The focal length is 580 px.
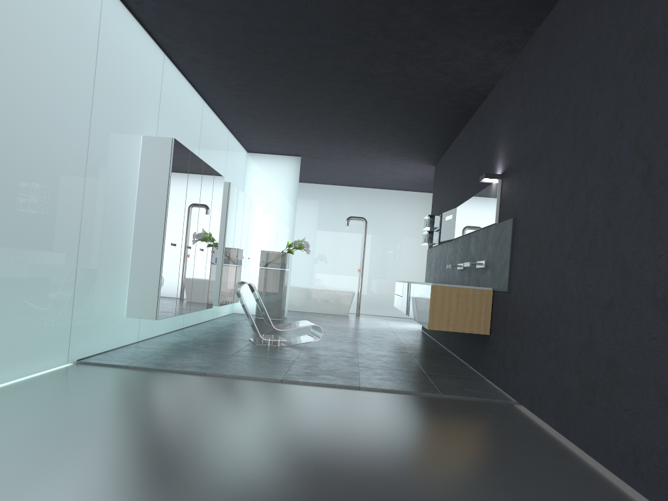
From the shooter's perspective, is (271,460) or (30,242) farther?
(30,242)

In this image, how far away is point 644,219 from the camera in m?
3.42

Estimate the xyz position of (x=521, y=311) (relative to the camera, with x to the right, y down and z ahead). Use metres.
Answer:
(1.85, 0.48, 5.71)

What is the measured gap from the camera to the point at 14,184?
452cm

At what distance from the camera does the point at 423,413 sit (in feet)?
15.9

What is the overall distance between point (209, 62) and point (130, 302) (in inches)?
132

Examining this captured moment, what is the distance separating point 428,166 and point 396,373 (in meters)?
7.66

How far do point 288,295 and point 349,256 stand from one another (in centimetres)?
422

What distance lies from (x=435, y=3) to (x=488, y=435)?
4023mm

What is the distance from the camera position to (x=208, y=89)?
899cm

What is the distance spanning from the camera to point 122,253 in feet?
22.1

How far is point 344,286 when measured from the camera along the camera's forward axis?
17.2 metres

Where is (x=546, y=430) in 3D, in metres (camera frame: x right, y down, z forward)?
(1.70, 1.34, 4.64)

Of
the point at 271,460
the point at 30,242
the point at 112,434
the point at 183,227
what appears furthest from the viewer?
the point at 183,227

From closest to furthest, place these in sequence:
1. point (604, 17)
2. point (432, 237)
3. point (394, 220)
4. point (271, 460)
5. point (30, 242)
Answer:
point (271, 460), point (604, 17), point (30, 242), point (432, 237), point (394, 220)

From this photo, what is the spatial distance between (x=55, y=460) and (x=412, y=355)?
6.05 m

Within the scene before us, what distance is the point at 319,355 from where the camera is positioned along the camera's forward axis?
25.3 feet

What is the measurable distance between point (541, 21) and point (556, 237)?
94.4 inches

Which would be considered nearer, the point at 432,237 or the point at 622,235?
the point at 622,235

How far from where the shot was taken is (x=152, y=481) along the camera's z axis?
2866 millimetres

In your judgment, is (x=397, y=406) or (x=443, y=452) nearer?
(x=443, y=452)

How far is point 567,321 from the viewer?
450cm

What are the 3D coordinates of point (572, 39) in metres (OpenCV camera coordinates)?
(2.03, -1.90, 4.92)
